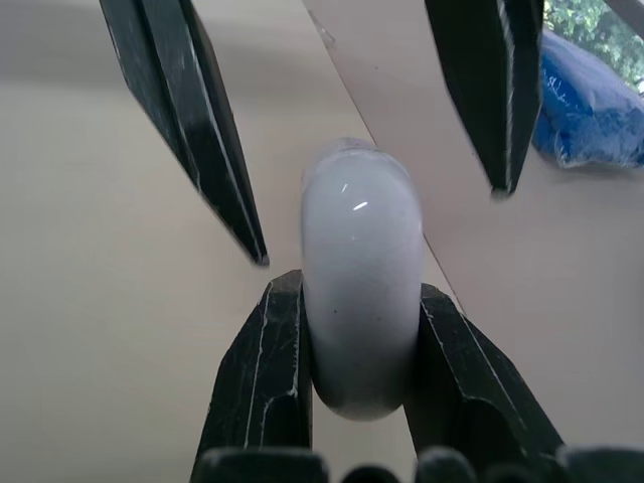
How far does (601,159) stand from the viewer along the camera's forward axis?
0.314 meters

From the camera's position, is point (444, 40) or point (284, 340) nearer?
point (284, 340)

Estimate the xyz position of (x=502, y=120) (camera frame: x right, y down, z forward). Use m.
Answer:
(0.037, -0.026, 0.082)

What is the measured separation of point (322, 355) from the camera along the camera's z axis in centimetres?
6.9

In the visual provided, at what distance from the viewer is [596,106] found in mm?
303

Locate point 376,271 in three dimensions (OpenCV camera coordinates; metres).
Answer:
(0.008, 0.004, 0.064)

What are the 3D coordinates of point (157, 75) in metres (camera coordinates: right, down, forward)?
(-0.031, -0.030, 0.070)

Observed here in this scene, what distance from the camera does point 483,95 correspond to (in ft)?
0.281

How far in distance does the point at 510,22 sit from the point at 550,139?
0.922 ft

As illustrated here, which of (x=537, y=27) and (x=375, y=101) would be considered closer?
(x=537, y=27)

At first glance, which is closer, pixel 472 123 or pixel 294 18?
pixel 472 123

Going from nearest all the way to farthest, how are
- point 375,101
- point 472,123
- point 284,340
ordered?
point 284,340 < point 472,123 < point 375,101

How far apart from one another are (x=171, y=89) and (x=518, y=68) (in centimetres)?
6.8

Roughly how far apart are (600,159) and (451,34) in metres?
0.294

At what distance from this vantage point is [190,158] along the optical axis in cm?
7.3

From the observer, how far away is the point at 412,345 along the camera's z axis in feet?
0.229

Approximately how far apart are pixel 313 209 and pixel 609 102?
0.349 metres

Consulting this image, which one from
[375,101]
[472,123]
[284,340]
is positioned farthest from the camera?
[375,101]

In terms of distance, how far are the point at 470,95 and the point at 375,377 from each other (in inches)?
2.58

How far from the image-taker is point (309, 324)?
0.233 feet

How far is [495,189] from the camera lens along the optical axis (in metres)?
0.082

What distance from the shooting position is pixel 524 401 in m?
0.059
